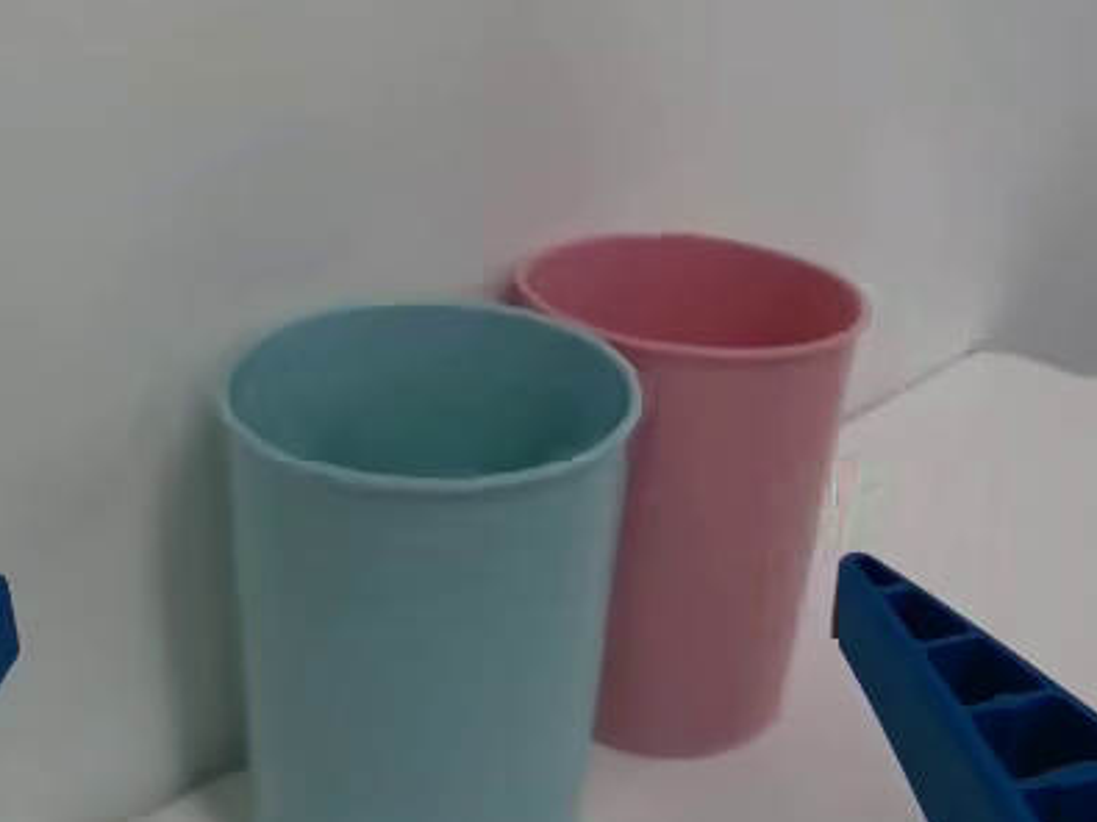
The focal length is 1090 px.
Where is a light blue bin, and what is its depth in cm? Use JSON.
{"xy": [423, 556], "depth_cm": 36.3}
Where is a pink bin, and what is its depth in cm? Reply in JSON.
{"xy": [742, 379], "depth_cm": 46.0}
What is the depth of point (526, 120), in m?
0.54
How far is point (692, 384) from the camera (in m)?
0.46
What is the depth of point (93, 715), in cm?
47.1
